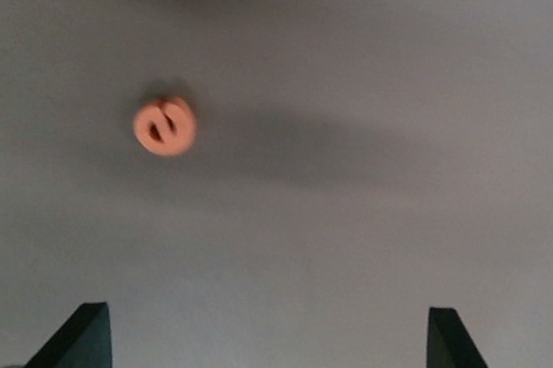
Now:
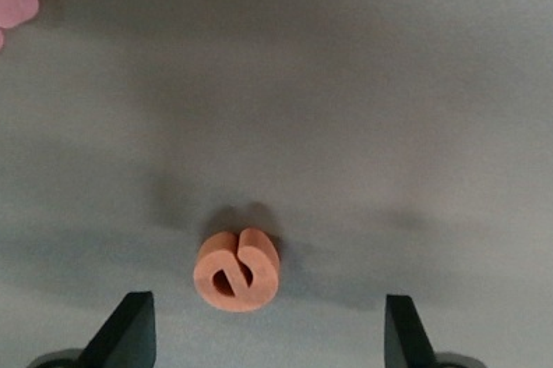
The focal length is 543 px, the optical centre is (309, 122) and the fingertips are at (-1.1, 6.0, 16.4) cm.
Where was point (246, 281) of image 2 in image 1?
[171, 132]
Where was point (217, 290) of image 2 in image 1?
[150, 137]
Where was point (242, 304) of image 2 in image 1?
[168, 149]
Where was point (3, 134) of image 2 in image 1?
[7, 22]
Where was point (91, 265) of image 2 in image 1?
[61, 122]
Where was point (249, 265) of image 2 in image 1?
[173, 120]
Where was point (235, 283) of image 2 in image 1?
[163, 133]
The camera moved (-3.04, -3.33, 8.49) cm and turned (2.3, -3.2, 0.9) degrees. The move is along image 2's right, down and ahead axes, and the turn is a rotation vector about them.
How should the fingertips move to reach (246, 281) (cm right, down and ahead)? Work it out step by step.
In image 1: (171, 132)
Lens distortion: small
With the camera's turn undone = (171, 132) rotated by (-2.3, 3.2, -0.9) degrees = (203, 155)
Parallax in y = 155 - 281 = -126 px
Pixels from centre = 155 - 122 = 33 px
Depth = (focal length × move down - pixels from centre × move ahead) / parallax = (543 × (-3.33) - 33 × 8.49) / (-126) = (-1808.19 - 280.17) / (-126) = -2088.36 / (-126) = 16.6 cm
Right of the camera = (x - centre x) × depth / focal length = (246 - 309) × 16.6 / 543 = -1.9 cm
Down from the camera = (y - centre y) × depth / focal length = (281 - 122) × 16.6 / 543 = 4.9 cm
Offset = (right, down, depth) - fingertips = (-1.9, 4.9, 16.6) - (-1.1, 6.0, 16.4) = (-0.8, -1.1, 0.2) cm
If I closed now, would that point be between the fingertips? maybe
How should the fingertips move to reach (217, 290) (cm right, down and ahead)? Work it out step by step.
In image 1: (150, 137)
Lens distortion: small
With the camera's turn undone = (150, 137) rotated by (-2.3, 3.2, -0.9) degrees = (183, 161)
Parallax in y = 161 - 290 = -129 px
Pixels from centre = 161 - 122 = 39 px
Depth = (focal length × move down - pixels from centre × move ahead) / parallax = (543 × (-3.33) - 39 × 8.49) / (-129) = (-1808.19 - 331.11) / (-129) = -2139.3 / (-129) = 16.6 cm
Right of the camera = (x - centre x) × depth / focal length = (217 - 309) × 16.6 / 543 = -2.8 cm
Down from the camera = (y - centre y) × depth / focal length = (290 - 122) × 16.6 / 543 = 5.1 cm
Offset = (right, down, depth) - fingertips = (-2.8, 5.1, 16.6) - (-1.1, 6.0, 16.4) = (-1.7, -0.9, 0.2) cm
If I closed now, would that point be between the fingertips? yes
